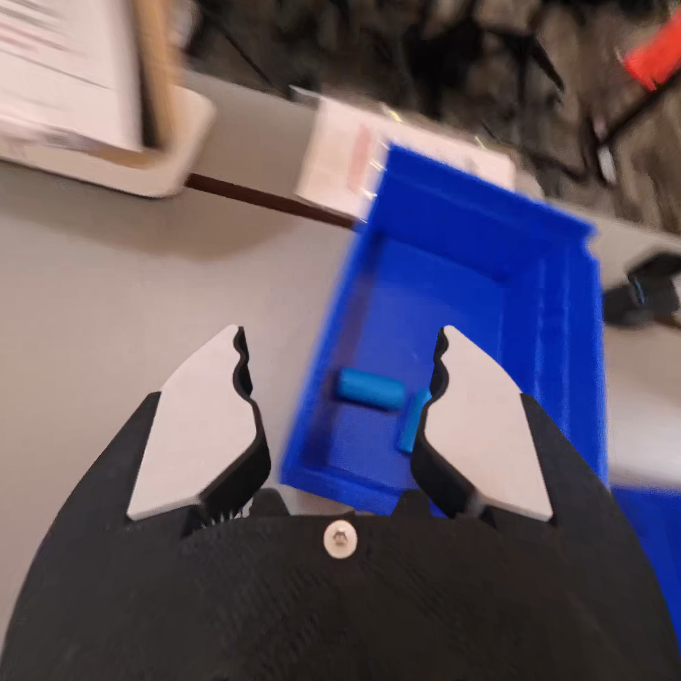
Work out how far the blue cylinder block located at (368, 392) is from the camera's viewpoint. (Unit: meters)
approx. 0.266 m
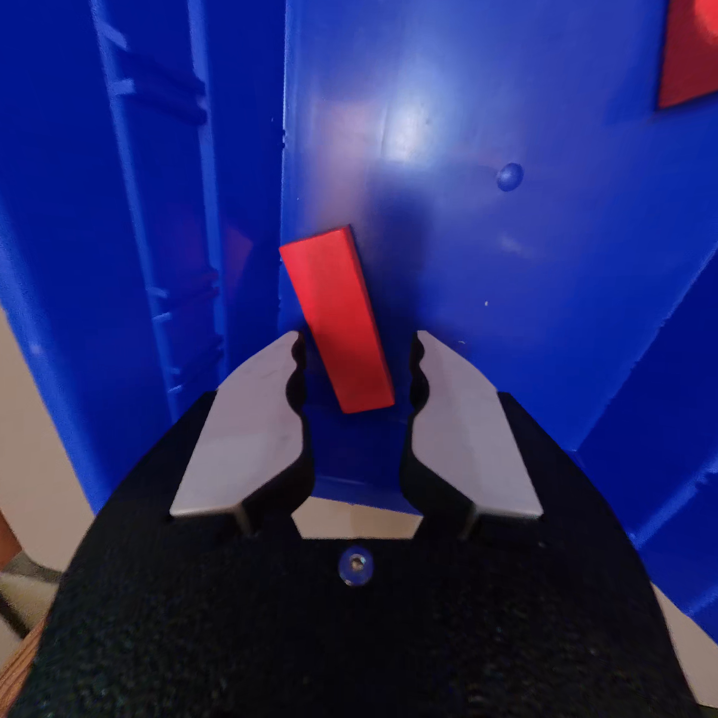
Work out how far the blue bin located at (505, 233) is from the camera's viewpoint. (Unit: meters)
approx. 0.130 m
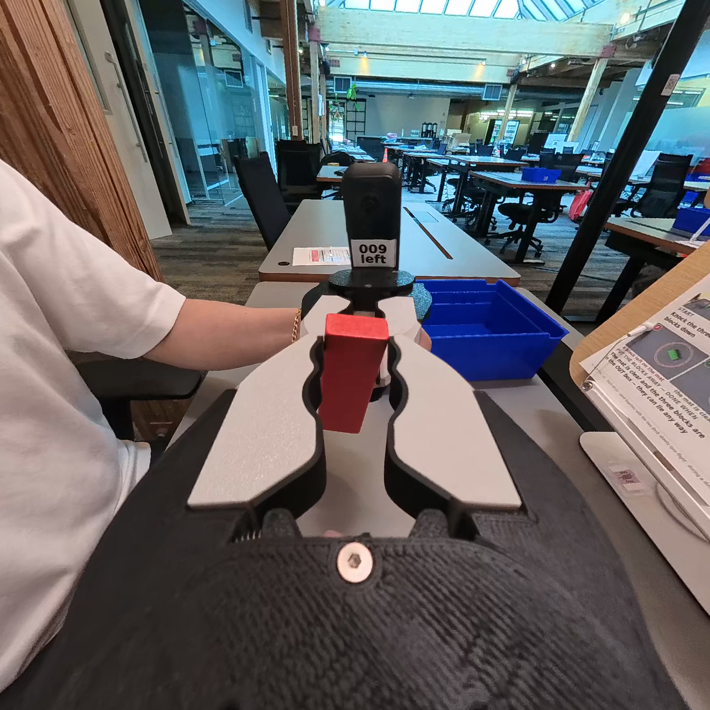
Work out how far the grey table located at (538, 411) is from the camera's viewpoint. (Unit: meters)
approx. 0.464 m
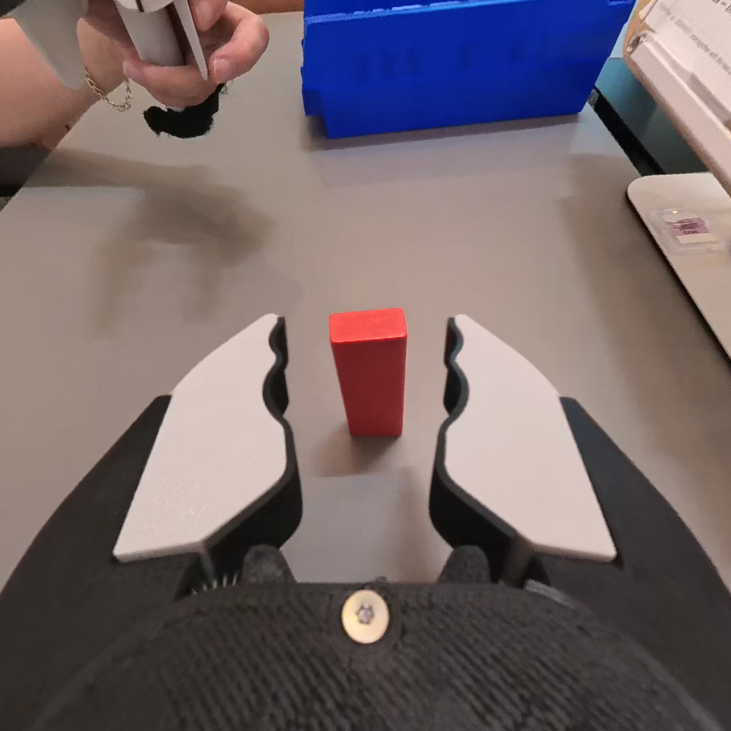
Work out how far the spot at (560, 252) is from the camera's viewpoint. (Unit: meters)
approx. 0.289 m
